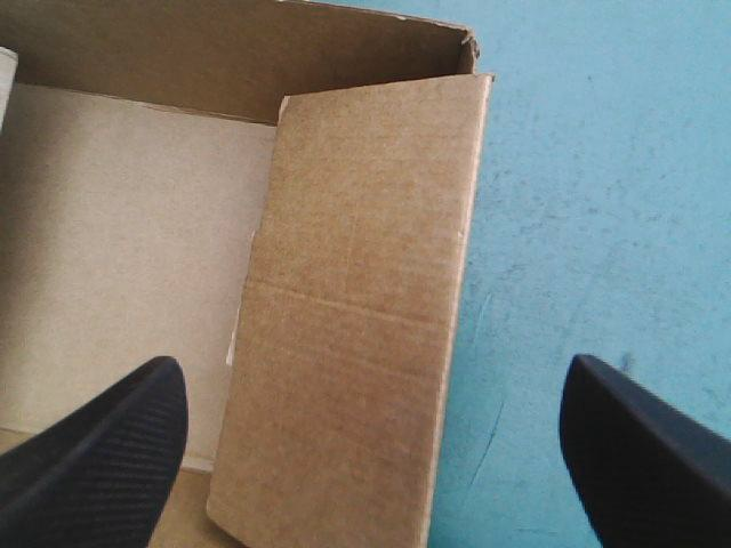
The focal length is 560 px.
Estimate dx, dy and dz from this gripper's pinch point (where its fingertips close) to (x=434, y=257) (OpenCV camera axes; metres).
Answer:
(0.021, -0.029, 0.057)

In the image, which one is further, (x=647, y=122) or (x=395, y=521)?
(x=647, y=122)

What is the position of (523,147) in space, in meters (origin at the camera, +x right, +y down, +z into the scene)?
(0.083, -0.052, 0.293)

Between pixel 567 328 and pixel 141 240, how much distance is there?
0.22 meters

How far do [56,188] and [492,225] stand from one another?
229 mm

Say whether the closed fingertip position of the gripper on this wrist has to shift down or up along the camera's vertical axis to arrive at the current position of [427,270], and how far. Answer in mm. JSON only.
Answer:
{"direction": "up", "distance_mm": 25}

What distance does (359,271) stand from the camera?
199mm

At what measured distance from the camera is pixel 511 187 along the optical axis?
291 mm

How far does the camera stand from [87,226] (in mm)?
296

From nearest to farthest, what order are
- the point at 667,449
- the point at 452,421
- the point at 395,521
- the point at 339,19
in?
the point at 667,449
the point at 395,521
the point at 339,19
the point at 452,421

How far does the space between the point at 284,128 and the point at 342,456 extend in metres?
0.14

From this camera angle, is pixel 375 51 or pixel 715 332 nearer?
pixel 375 51

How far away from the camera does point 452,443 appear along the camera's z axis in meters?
0.27

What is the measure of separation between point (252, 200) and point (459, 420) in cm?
15.2

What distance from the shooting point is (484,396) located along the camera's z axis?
0.906 feet

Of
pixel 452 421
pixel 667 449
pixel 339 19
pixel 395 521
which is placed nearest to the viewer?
pixel 667 449

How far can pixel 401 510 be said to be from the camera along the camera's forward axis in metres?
0.17

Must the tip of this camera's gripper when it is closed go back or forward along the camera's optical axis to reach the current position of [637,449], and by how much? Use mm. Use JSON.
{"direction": "back", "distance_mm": 31}

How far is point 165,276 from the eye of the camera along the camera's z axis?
0.29 metres

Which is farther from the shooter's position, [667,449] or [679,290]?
[679,290]

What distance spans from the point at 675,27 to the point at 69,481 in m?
0.34

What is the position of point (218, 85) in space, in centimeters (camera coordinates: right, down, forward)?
(-6.9, -7.7, 26.9)

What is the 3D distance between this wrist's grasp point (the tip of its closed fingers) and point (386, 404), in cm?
6.3

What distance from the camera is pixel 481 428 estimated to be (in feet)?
0.90

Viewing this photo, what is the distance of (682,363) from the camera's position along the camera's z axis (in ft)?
0.90

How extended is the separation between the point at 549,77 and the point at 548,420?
0.574 ft

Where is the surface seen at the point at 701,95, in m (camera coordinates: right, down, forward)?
(0.174, -0.078, 0.293)
